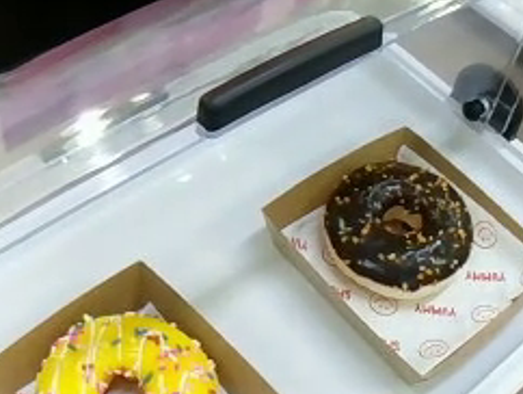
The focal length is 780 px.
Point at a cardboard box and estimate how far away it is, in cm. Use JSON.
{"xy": [310, 193], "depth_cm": 48.6}
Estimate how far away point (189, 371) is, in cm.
40.1
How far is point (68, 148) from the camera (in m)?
0.282
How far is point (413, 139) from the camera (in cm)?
51.5
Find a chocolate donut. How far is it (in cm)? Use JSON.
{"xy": [396, 226], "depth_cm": 47.7}
